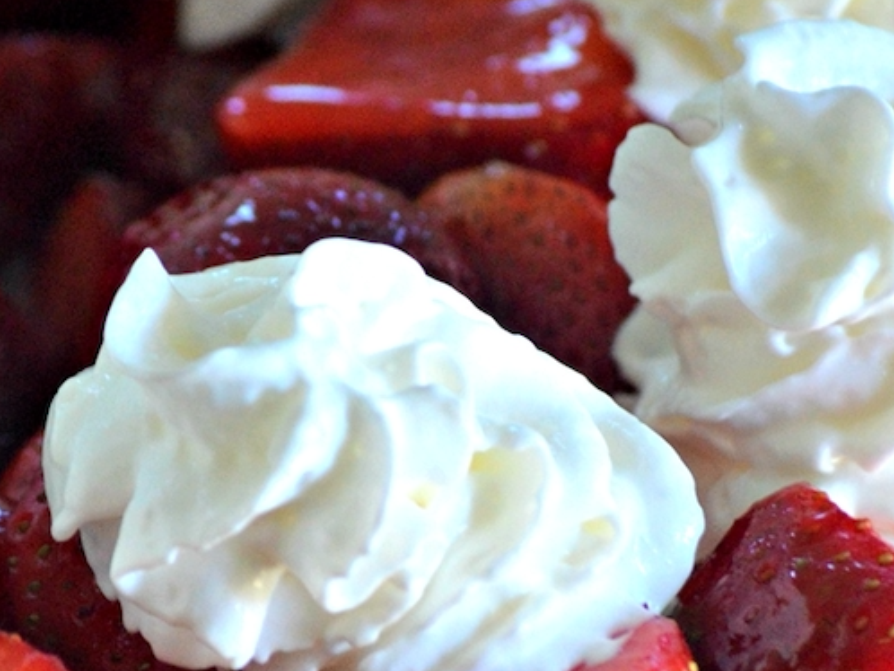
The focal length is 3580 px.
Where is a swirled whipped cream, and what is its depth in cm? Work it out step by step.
Location: (358, 487)
Opposite edges: (54, 404), (677, 580)
Size in pixels = sqrt((677 - 54)^2 + (580 - 404)^2) = 647 px
Physical size: about 4.8 cm
Depth = focal length * physical size / size in pixels = 3580 * 4.8 / 647 = 26.6 cm
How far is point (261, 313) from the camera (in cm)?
27.0
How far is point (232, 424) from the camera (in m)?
0.262
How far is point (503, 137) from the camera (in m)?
0.333
